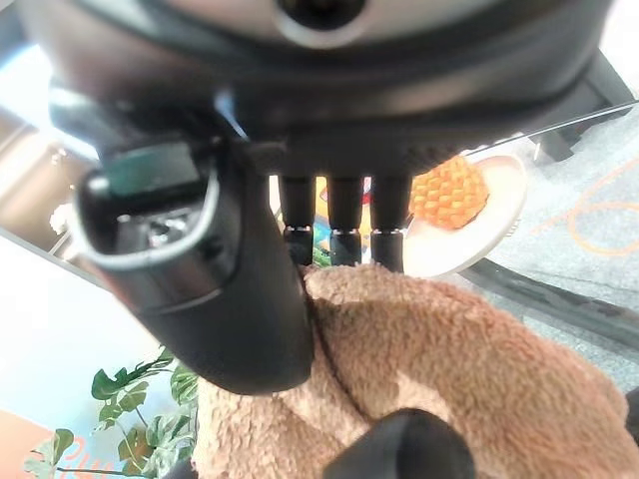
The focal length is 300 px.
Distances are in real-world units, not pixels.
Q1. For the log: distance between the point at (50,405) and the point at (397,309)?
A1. About 59.2 in

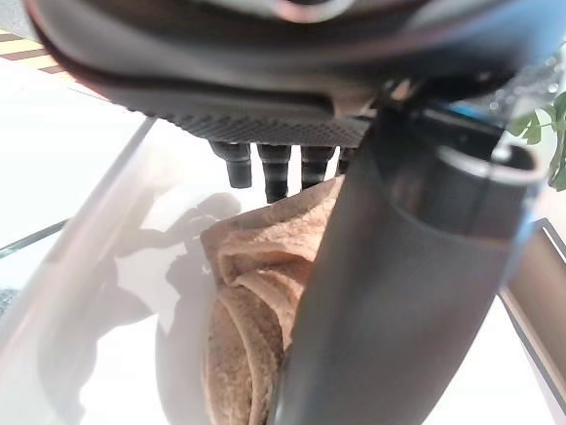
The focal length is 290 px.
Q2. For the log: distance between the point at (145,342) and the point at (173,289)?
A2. About 1.1 in

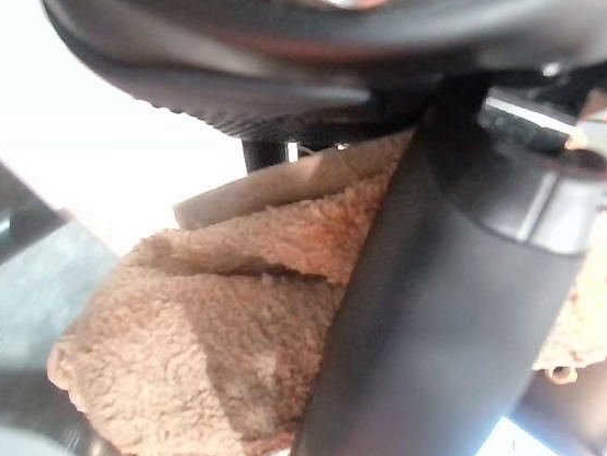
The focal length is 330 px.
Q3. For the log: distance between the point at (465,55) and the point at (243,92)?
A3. About 1.6 in

